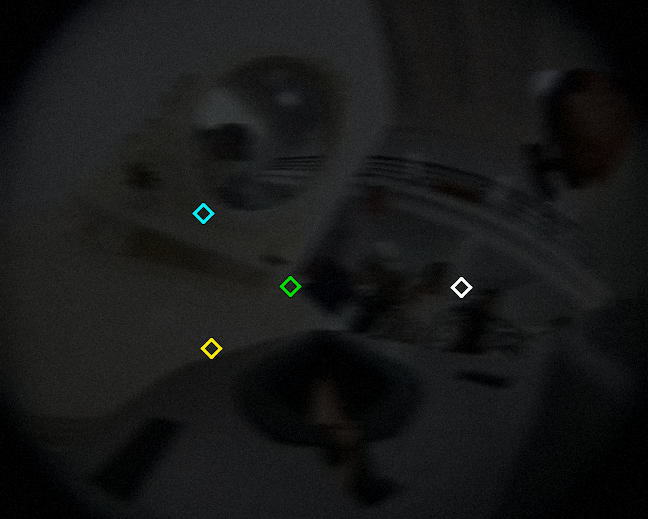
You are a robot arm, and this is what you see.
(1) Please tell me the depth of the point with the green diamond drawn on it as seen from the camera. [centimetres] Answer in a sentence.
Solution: It's about 54.1 cm away.
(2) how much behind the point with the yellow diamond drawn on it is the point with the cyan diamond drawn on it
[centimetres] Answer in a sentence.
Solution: Depth difference is 16.5 cm.
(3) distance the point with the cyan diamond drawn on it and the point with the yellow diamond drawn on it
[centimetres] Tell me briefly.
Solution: roughly 34.4 cm
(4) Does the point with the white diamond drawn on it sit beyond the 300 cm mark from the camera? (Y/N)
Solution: N.
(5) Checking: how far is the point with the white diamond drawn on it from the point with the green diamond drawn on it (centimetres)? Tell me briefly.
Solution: Around 231.3 cm, point to point.
